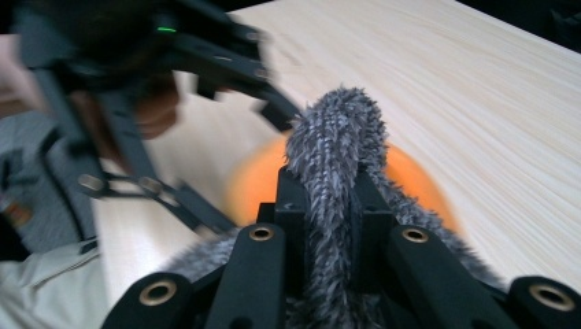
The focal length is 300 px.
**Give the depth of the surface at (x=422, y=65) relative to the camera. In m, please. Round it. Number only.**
0.38

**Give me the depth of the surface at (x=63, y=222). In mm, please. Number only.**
1006

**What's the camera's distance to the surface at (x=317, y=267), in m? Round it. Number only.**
0.08

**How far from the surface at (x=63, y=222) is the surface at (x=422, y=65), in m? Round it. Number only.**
1.18

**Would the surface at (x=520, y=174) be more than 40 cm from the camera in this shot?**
Nope

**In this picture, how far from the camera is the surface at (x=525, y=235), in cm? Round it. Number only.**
23

